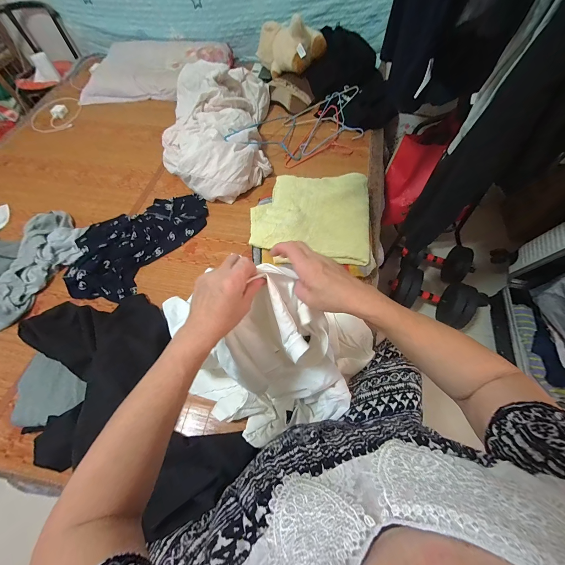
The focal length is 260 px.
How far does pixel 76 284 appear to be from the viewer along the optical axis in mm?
786

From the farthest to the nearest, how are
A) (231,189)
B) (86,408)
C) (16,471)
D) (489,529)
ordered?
(231,189)
(16,471)
(86,408)
(489,529)

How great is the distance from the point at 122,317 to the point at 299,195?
2.016 ft

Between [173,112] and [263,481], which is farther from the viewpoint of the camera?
[173,112]

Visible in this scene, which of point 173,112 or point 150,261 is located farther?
point 173,112

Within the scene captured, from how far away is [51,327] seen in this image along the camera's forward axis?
58.1cm

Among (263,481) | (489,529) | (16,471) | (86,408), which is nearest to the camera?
(489,529)

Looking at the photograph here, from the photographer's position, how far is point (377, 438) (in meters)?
0.270

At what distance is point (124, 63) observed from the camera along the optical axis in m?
1.288

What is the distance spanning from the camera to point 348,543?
174mm

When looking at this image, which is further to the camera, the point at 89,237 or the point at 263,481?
the point at 89,237

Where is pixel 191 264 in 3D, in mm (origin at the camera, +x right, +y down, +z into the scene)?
(-294, -57, 830)

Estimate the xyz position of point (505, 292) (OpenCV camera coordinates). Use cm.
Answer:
(92.0, 4.3, 105.8)

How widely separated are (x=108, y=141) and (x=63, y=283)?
735 millimetres

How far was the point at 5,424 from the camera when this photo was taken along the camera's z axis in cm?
62.5

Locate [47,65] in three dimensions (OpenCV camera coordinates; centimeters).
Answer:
(-133.2, -122.9, 144.8)

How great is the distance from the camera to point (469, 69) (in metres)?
0.551

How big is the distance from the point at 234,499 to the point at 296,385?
274 millimetres

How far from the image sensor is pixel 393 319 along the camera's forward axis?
32.9cm

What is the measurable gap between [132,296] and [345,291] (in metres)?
0.703

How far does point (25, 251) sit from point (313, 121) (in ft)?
3.871

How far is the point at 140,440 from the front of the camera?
258 mm

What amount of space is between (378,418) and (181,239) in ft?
2.587
